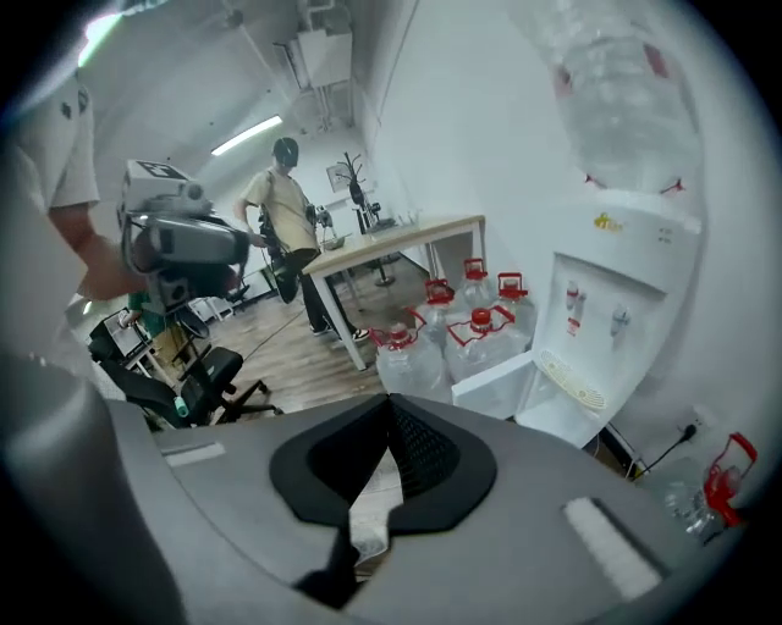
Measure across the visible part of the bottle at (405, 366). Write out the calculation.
Physical size ≈ 24.3 cm
Endpoints: (379, 372), (443, 359)
Apparent size = √((443 − 379)² + (372 − 359)²) = 65 px
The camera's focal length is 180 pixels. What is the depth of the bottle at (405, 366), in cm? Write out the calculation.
Distance = focal length × physical size ÷ apparent size = 180 × 24.3 ÷ 65 = 67.3 cm
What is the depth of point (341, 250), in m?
1.085
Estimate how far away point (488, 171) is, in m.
0.716
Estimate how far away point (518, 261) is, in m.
0.752
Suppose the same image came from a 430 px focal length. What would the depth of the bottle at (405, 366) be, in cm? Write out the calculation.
Distance = focal length × physical size ÷ apparent size = 430 × 24.3 ÷ 65 = 160.8 cm
